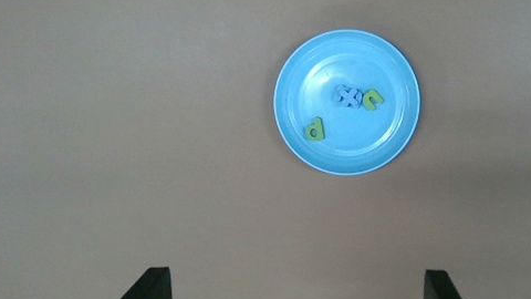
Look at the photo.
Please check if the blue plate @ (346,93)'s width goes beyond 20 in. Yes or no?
no
